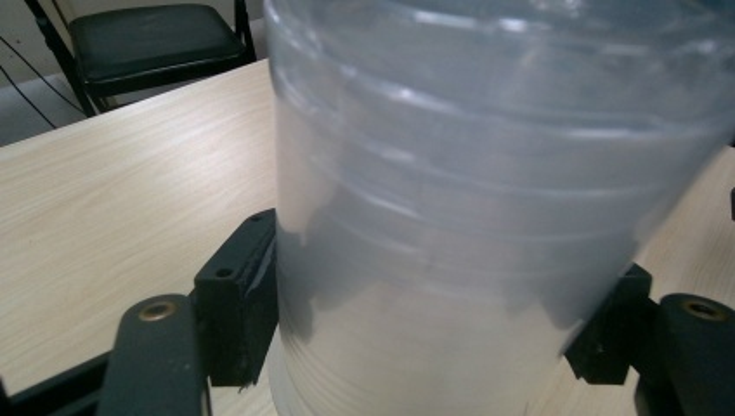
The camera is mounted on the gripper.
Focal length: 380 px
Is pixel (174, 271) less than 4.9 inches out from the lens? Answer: No.
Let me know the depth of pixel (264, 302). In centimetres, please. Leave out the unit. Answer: 7.8
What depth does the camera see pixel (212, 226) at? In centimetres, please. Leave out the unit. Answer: 25.2
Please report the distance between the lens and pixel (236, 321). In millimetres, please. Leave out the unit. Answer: 70
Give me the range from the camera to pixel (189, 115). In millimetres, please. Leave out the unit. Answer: 339
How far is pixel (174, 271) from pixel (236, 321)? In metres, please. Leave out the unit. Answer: 0.182
